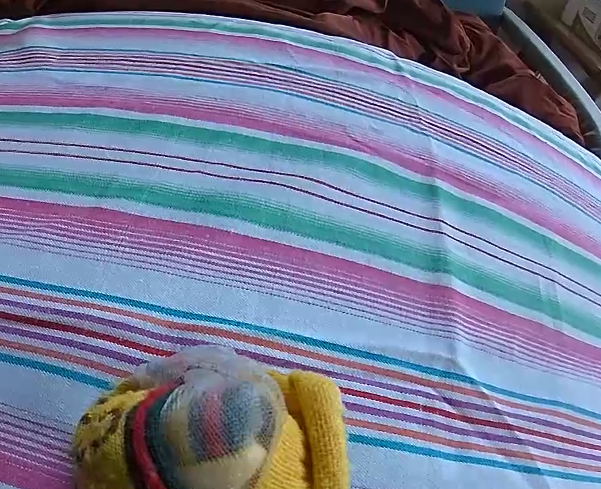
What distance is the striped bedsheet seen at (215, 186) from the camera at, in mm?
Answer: 175
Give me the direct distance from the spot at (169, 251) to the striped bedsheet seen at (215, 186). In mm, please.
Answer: 39
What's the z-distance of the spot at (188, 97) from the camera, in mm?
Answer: 214
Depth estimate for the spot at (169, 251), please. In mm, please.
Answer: 149
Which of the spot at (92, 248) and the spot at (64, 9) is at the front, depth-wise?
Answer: spot at (92, 248)
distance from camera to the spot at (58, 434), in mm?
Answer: 100
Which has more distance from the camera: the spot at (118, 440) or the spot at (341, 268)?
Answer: spot at (341, 268)
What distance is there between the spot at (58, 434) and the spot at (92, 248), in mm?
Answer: 71
